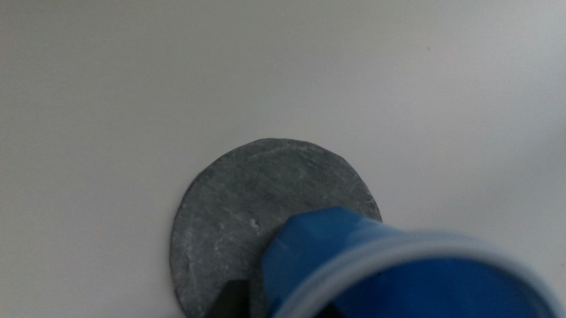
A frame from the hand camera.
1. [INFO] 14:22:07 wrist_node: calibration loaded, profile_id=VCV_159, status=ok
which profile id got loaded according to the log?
The loaded profile id is VCV_159.
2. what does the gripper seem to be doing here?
Placing or picking up a cup
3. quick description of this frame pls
A blurry blue cup with a pale rim is close to the camera, over a grey disc on a plain white surface.
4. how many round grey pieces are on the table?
Just one
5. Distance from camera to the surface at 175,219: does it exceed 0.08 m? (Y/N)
Y
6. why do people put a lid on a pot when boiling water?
A lid traps heat and steam, so the water boils faster and uses less energy.
